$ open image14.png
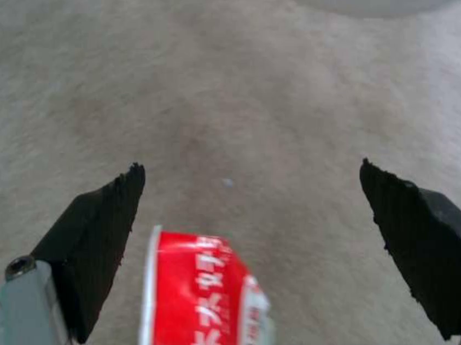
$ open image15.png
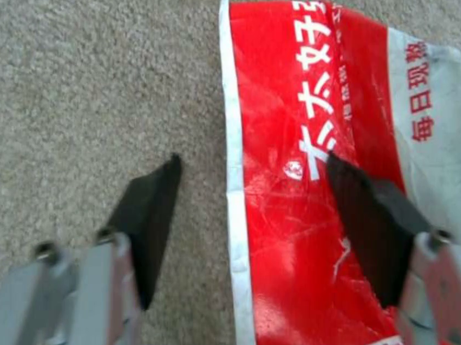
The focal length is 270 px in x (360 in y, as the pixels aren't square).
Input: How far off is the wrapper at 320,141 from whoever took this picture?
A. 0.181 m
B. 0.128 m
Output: B. 0.128 m
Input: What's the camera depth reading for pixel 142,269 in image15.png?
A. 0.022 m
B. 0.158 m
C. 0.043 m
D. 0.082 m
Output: D. 0.082 m
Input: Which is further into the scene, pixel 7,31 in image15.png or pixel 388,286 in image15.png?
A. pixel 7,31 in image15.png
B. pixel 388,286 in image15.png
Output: A. pixel 7,31 in image15.png
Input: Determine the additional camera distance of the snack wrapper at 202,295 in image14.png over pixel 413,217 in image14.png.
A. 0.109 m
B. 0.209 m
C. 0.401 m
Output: A. 0.109 m
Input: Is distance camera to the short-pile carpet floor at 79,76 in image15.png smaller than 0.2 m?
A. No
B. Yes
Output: B. Yes
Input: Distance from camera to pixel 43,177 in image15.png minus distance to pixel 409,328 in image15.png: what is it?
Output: 0.026 m
